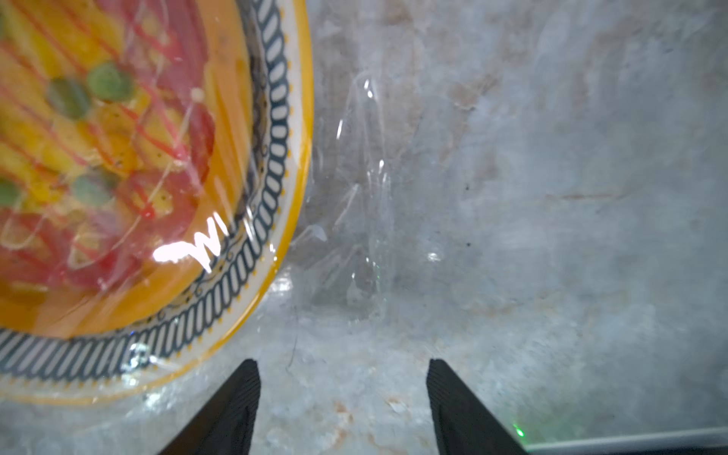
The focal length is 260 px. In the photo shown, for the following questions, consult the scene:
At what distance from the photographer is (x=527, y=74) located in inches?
4.02

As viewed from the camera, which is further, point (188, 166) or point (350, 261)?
point (350, 261)

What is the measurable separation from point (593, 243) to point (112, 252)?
0.214 m

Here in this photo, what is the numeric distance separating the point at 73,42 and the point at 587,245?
21.8 cm

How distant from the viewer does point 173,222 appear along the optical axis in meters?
0.107

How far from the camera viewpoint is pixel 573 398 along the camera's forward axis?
0.139 m

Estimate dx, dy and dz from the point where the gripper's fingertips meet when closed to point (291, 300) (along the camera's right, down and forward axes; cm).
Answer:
(-3.0, -1.6, 3.4)

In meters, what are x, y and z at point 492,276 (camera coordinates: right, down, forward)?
(0.070, 0.022, 0.124)

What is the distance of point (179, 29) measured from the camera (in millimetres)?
87

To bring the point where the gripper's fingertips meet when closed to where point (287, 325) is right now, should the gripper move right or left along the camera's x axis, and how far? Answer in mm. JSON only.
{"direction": "left", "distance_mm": 33}

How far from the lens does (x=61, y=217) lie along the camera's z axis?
0.101 metres

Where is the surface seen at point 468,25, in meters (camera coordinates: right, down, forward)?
(0.047, -0.073, 0.098)

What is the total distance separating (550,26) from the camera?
9.8 centimetres

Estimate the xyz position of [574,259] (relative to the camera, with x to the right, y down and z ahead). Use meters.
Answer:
(0.107, 0.014, 0.120)

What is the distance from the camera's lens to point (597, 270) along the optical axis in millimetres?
122

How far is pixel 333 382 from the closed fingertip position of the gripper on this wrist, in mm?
55

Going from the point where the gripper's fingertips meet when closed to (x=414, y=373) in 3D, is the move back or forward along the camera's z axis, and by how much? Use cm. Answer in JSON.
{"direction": "forward", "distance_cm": 4.3}

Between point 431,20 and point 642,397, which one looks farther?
point 642,397

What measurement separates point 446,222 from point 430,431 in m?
0.115

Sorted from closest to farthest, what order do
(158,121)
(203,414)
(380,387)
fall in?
(203,414) → (158,121) → (380,387)

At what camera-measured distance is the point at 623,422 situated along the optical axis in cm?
14.1

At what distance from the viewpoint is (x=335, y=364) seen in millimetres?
138

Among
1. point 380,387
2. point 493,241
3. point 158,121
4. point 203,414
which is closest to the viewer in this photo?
point 203,414

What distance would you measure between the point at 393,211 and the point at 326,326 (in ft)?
0.214

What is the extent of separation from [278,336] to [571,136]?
6.33 inches

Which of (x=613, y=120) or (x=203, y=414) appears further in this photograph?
(x=613, y=120)

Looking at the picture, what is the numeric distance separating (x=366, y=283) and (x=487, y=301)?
0.061 metres
